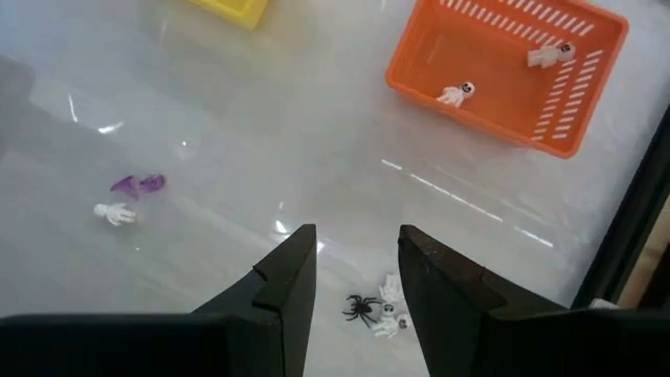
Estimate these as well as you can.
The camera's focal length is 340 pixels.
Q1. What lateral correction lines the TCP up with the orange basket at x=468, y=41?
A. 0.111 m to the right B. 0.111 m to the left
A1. A. 0.111 m to the right

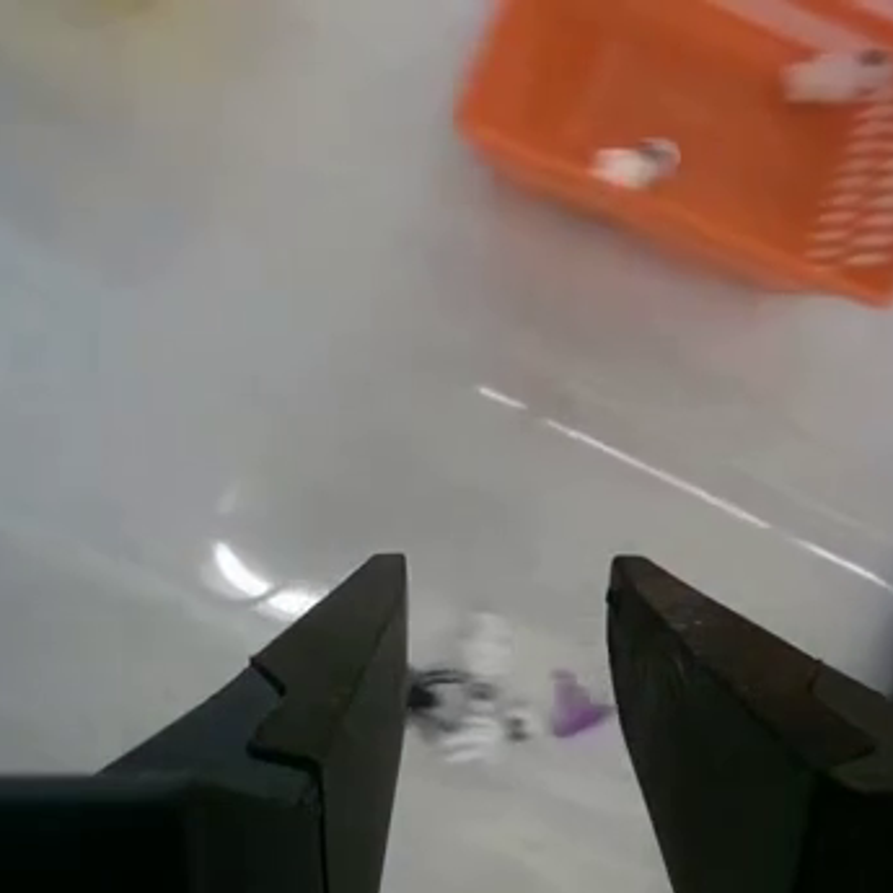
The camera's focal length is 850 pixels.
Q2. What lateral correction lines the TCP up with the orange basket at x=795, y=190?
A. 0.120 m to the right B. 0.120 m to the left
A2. A. 0.120 m to the right

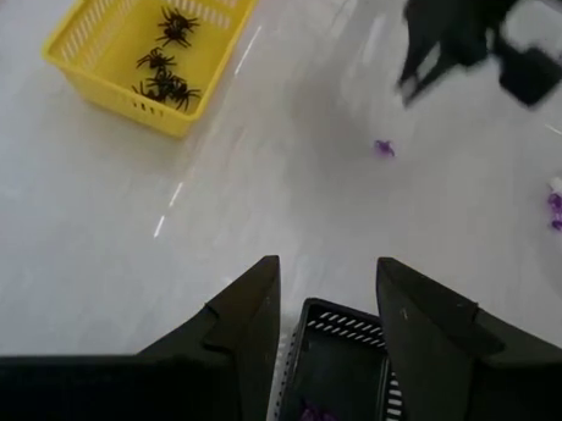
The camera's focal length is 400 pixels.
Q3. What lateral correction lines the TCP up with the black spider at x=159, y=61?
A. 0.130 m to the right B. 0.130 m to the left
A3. B. 0.130 m to the left

